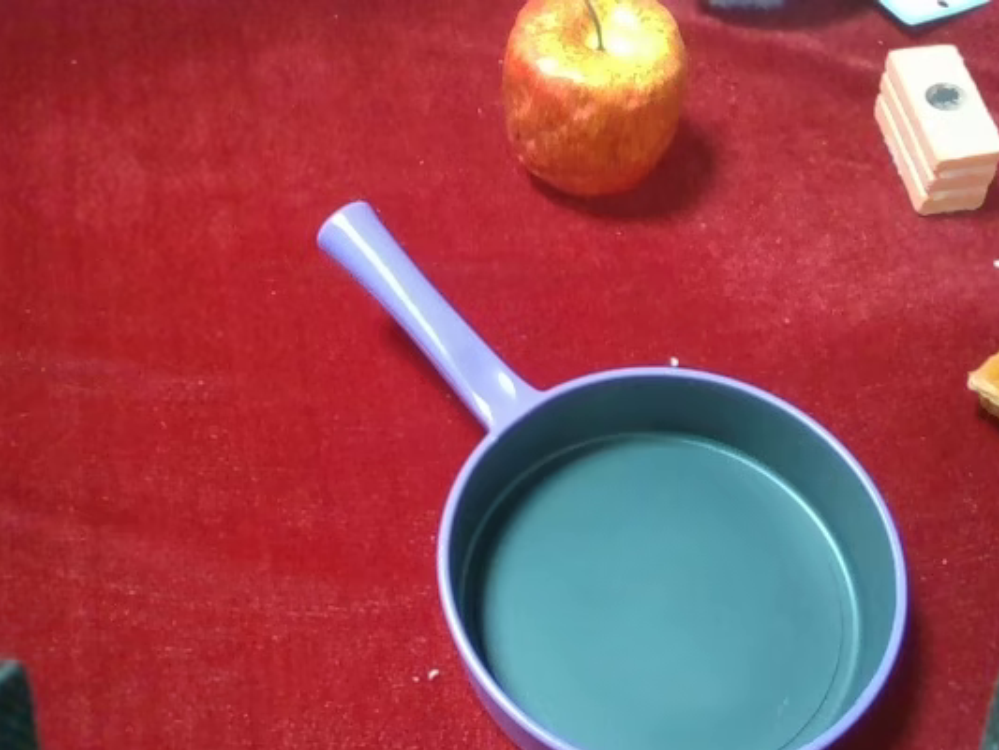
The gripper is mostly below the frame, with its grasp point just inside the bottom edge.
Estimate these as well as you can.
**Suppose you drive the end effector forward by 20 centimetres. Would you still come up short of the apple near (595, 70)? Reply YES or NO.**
YES

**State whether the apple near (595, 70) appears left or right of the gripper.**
Right

